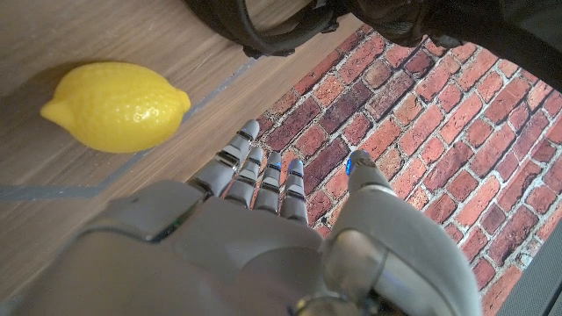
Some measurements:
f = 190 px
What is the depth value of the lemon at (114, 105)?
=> 4.8 in.
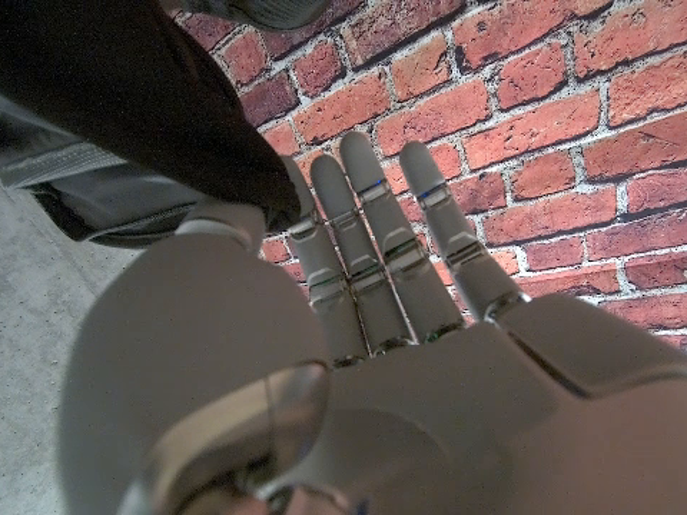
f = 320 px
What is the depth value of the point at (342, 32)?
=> 20.0 in.
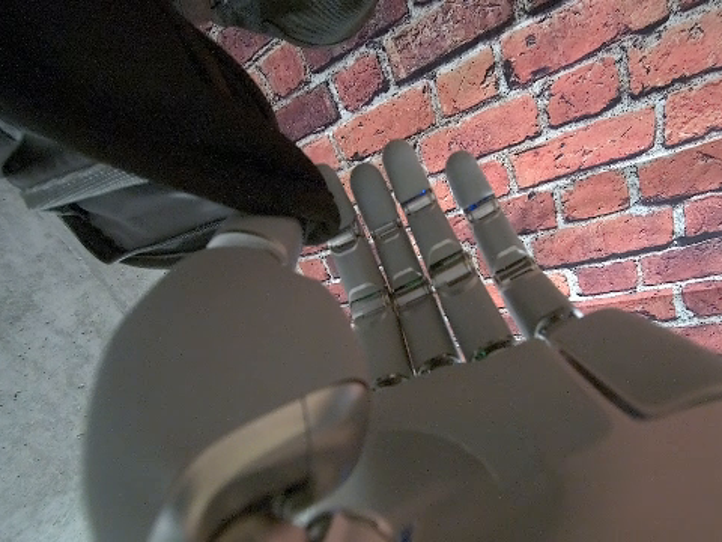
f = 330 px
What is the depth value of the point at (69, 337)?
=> 30.4 in.
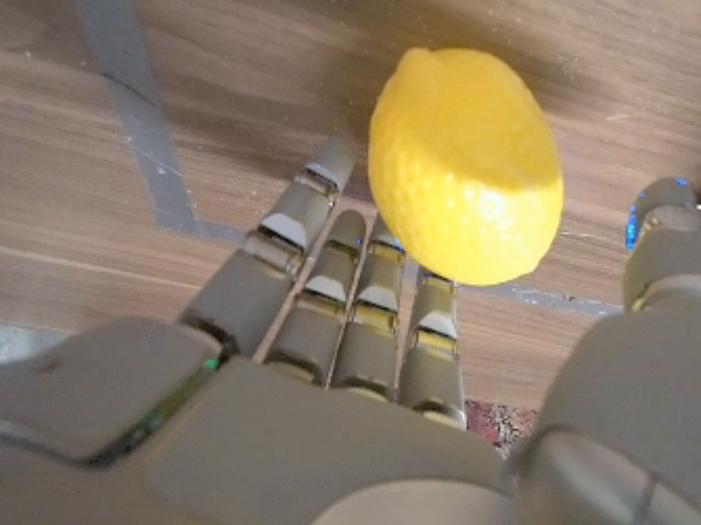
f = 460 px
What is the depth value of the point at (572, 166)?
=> 7.1 in.
